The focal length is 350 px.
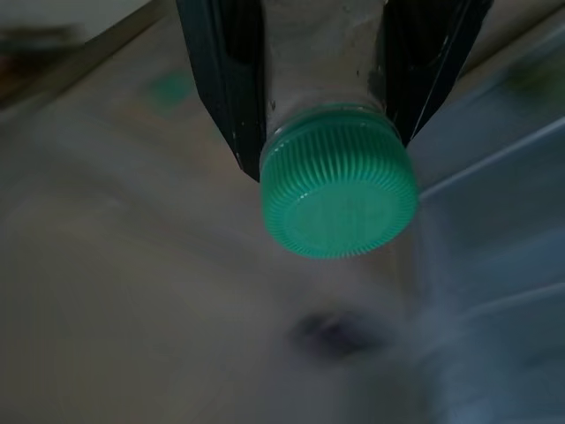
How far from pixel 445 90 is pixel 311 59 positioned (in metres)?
0.028

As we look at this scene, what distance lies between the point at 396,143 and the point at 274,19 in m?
0.035

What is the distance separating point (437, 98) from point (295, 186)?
37 mm

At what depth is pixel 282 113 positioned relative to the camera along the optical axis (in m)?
0.073

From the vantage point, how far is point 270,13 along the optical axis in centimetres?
6.9

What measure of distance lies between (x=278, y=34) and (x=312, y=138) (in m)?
0.024

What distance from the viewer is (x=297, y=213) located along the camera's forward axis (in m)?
0.068

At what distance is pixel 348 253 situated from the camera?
0.080m

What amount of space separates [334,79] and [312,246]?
0.114 feet

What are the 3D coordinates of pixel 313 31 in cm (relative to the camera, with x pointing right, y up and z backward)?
(0.6, 3.7, -6.9)

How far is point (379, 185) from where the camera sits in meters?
0.064

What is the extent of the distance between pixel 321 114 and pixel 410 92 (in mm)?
21

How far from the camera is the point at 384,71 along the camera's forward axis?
7.2 cm

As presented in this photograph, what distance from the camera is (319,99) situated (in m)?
0.071

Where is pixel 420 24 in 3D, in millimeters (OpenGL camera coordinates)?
(26, 37, -66)

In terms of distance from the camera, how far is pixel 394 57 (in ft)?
0.236

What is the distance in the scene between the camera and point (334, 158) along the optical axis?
6.2 centimetres

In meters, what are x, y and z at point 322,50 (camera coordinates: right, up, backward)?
(0.008, 0.034, -0.070)
